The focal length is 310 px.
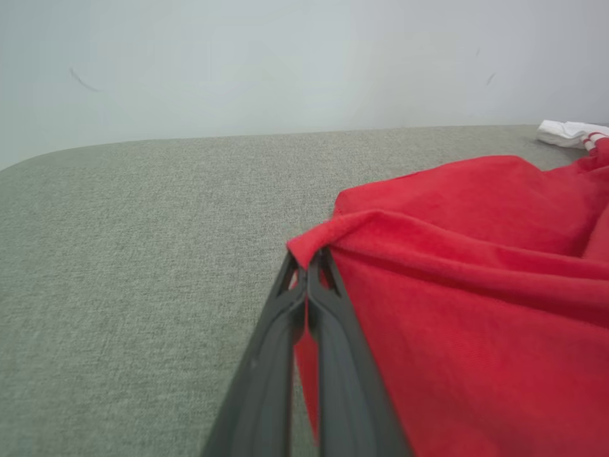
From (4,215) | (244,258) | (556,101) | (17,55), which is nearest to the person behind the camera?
(244,258)

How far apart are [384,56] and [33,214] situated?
0.413m

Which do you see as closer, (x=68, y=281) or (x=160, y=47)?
(x=68, y=281)

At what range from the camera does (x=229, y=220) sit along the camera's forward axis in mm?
197

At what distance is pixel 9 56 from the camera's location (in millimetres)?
355

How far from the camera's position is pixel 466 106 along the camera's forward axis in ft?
1.498

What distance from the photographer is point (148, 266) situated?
0.554 ft

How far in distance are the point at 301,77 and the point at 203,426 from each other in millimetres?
404

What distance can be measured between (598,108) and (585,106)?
0.086 ft

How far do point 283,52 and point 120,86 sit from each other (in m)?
0.219

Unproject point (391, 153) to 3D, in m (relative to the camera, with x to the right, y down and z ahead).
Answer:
(0.076, -0.067, 0.274)

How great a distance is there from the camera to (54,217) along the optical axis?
0.206 metres

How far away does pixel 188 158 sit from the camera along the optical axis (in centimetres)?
26.6

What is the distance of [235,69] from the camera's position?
15.53 inches

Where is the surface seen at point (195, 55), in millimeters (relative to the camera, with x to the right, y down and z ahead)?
(-138, -218, 379)

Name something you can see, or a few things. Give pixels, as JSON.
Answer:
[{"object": "red cloth", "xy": [499, 304]}]

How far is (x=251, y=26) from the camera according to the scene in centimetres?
36.4

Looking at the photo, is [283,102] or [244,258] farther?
[283,102]
